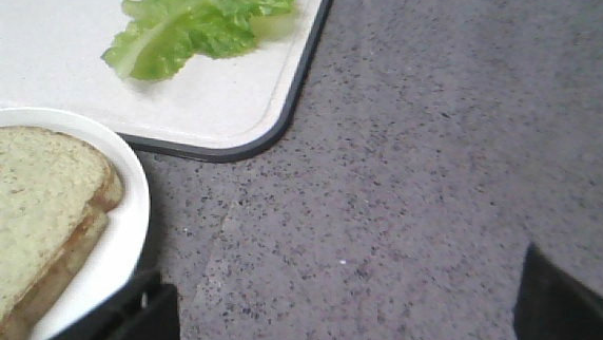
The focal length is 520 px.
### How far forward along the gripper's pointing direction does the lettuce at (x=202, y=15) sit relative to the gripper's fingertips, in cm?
Roughly 29.9 centimetres

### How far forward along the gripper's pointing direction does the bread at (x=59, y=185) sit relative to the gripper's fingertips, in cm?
Roughly 16.5 centimetres

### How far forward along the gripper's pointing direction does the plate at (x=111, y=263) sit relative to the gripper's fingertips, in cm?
Roughly 13.5 centimetres

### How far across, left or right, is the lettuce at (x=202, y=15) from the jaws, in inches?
4.0 inches to the left

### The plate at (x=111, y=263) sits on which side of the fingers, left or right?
Left

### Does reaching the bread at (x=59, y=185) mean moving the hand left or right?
Left

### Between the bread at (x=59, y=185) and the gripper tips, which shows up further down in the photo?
The gripper tips

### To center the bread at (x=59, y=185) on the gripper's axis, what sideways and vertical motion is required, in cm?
15.5 centimetres to the left and 4.2 centimetres down

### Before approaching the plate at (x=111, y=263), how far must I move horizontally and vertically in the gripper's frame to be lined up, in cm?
11.9 centimetres to the left and 7.3 centimetres down

